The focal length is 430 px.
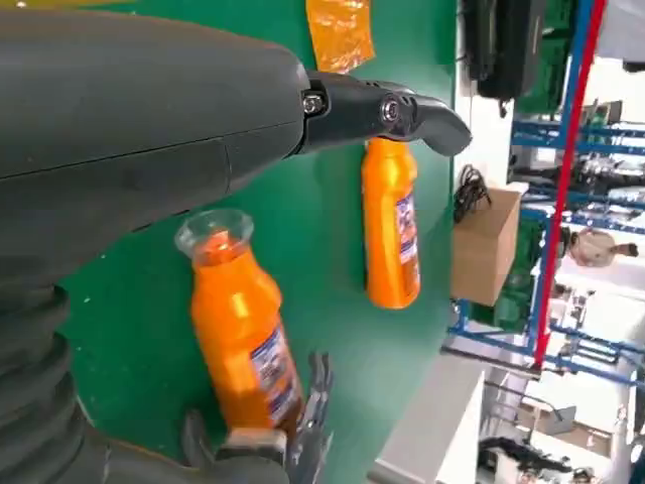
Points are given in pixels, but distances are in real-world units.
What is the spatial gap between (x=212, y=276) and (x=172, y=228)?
59 millimetres

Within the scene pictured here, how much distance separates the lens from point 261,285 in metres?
0.379

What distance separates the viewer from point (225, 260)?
0.356m

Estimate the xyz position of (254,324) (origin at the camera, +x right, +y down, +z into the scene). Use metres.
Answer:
(-0.057, 0.070, 0.372)

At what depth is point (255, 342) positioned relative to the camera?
14.84 inches

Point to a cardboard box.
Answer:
[485,248]

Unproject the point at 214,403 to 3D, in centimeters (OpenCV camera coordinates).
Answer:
(-11.1, 16.8, 45.6)

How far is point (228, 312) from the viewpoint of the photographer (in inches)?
14.25

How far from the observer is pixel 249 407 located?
0.399 meters

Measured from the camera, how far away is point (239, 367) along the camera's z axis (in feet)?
1.250

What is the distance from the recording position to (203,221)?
369 mm

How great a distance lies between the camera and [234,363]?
1.242 feet
